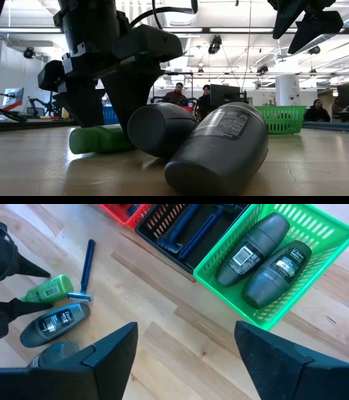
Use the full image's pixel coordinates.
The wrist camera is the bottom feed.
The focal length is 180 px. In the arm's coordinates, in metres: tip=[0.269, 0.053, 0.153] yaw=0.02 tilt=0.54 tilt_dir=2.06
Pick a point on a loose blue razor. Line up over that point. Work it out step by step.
Loose blue razor: at (86, 269)
Going straight down, the gripper lands at: (210, 326)
Error right in the picture ~ -0.217 m
Error up in the picture ~ 0.099 m
Picture right, in the arm's axes = (cos(yaw), sin(yaw)) = (cos(0.02), sin(0.02)) = (1.000, 0.020)
Picture up, in the arm's axes = (-sin(yaw), cos(yaw)) = (-0.020, 1.000)
Move = error right * picture right + error up * picture up = -0.217 * (1.000, 0.020) + 0.099 * (-0.020, 1.000) = (-0.219, 0.095) m
Goal = tip + move = (0.269, 0.053) + (-0.219, 0.095) = (0.050, 0.148) m
Length of the move = sqrt((-0.219)**2 + 0.095**2) = 0.239 m
Lined up already (within 0.02 m)? 0.239 >= 0.02, so no
